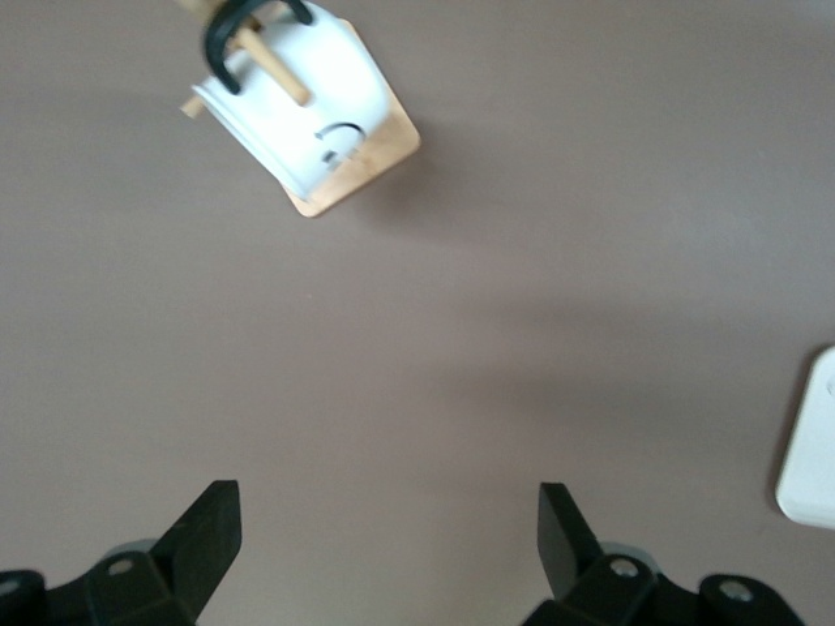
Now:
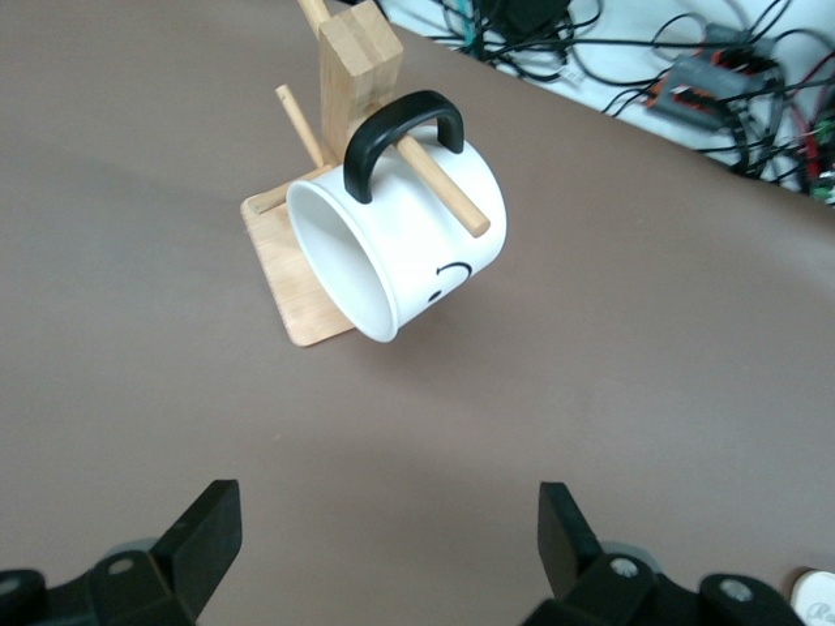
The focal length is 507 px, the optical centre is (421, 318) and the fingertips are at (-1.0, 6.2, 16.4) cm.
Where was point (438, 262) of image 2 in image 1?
[314, 129]
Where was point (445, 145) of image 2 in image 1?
[299, 20]
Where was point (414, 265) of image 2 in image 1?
[292, 137]
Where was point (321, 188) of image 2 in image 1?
[203, 88]
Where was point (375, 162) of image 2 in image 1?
[225, 57]
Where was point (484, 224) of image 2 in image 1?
[304, 94]
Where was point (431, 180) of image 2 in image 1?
[264, 64]
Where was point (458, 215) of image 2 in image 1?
[285, 91]
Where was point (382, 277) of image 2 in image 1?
[266, 155]
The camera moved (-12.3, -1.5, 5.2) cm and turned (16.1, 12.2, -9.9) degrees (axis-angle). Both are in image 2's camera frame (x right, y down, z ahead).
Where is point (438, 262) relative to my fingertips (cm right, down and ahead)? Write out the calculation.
Same point in image 1: (314, 129)
Lens distortion: small
Corrected for the turn = (314, 129) rotated by (-16.1, -12.2, 9.9) degrees = (229, 248)
Disparity in x = 229 - 438 = -209 px
Pixels from centre = 229 - 421 = -192 px
Depth = (focal length * move right - pixels from centre * move ahead) / disparity = (507 * (-12.3) - (-192) * 5.2) / (-209) = (-6236.1 - (-998.4)) / (-209) = -5237.7 / (-209) = 25.1 cm
Right of the camera = (x - centre x) * depth / focal length = (438 - 421) * 25.1 / 507 = 0.8 cm
Down from the camera = (y - centre y) * depth / focal length = (262 - 318) * 25.1 / 507 = -2.8 cm
Offset = (right, down, depth) - fingertips = (0.8, -2.8, 25.1) - (-1.0, 6.2, 16.4) = (1.8, -9.0, 8.7) cm
Would the fingertips close on that exact spot? no
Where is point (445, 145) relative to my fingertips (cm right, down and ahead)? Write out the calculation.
Same point in image 1: (299, 20)
Lens distortion: small
Corrected for the turn = (299, 20) rotated by (-16.1, -12.2, 9.9) degrees = (240, 152)
Disparity in x = 240 - 445 = -205 px
Pixels from centre = 240 - 421 = -181 px
Depth = (focal length * move right - pixels from centre * move ahead) / disparity = (507 * (-12.3) - (-181) * 5.2) / (-205) = (-6236.1 - (-941.2)) / (-205) = -5294.9 / (-205) = 25.8 cm
Right of the camera = (x - centre x) * depth / focal length = (445 - 421) * 25.8 / 507 = 1.2 cm
Down from the camera = (y - centre y) * depth / focal length = (145 - 318) * 25.8 / 507 = -8.8 cm
Offset = (right, down, depth) - fingertips = (1.2, -8.8, 25.8) - (-1.0, 6.2, 16.4) = (2.2, -15.0, 9.4) cm
Would the fingertips close on that exact spot? no
